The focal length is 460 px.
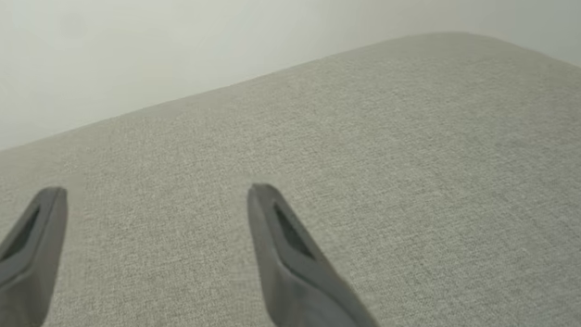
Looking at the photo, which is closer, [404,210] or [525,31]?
[404,210]

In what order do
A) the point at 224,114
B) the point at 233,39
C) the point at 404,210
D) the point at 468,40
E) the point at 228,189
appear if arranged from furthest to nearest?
1. the point at 233,39
2. the point at 468,40
3. the point at 224,114
4. the point at 228,189
5. the point at 404,210

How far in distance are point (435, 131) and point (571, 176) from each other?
0.077m

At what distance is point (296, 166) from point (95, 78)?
0.384m

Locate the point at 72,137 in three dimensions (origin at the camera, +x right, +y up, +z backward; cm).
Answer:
(-20.5, 2.6, -40.2)

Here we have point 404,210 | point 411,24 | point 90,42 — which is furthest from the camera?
point 411,24

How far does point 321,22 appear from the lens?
0.627m

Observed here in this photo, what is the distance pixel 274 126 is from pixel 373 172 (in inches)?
3.67

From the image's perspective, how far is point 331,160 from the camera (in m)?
0.304

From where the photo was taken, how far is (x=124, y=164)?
331mm

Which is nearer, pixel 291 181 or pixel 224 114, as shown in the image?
pixel 291 181

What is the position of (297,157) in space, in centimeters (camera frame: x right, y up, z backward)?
(0.4, 0.4, -31.0)

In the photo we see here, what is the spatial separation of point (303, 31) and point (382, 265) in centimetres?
45.4

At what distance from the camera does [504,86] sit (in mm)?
374

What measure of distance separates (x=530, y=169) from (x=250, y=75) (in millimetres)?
409

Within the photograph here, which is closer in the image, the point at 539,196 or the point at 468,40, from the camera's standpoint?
the point at 539,196

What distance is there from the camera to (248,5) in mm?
589

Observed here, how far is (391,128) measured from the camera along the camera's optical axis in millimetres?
330

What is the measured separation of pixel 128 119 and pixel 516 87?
0.316m

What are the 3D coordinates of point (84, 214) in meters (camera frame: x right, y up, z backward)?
(-0.134, -0.033, -0.278)

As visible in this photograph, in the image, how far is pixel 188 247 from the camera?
0.243 meters

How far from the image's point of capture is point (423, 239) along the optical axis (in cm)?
24.1

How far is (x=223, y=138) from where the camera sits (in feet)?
1.133
